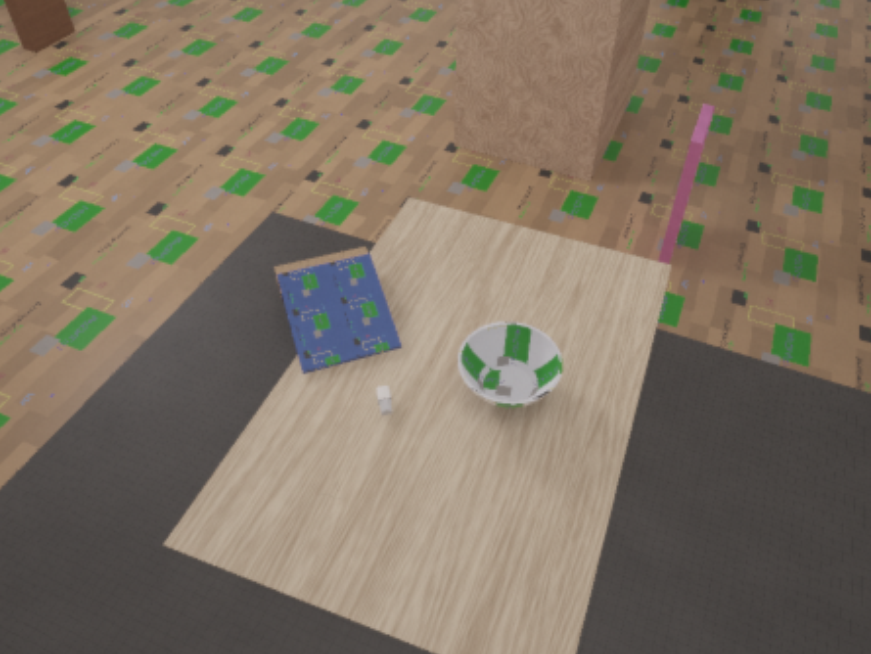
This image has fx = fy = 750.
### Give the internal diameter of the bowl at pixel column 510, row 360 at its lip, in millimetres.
107

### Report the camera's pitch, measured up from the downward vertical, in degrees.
42

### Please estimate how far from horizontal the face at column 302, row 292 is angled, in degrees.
14

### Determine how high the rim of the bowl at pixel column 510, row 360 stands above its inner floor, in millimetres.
42

